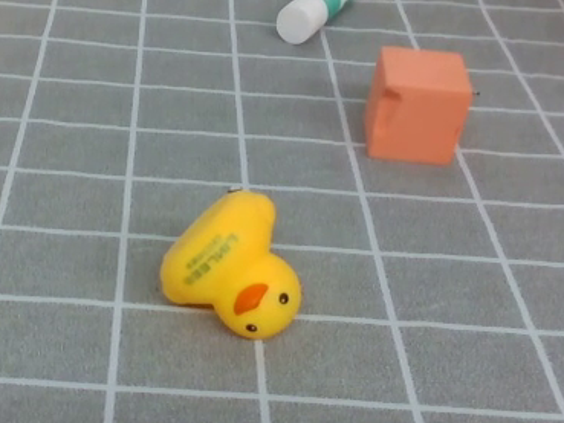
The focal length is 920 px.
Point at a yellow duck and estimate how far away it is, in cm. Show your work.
Pixel: (219, 266)
Opposite edges: (184, 232), (300, 288)
Size in pixels = sqrt((300 - 184)**2 + (288 - 232)**2) = 129 px
Actual size ~ 4.3 cm
Distance = focal length * actual size / size in pixels = 920 * 4.3 / 129 = 30.7 cm
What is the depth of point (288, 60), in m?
0.48
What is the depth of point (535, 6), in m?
0.55
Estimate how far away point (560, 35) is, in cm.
52.3
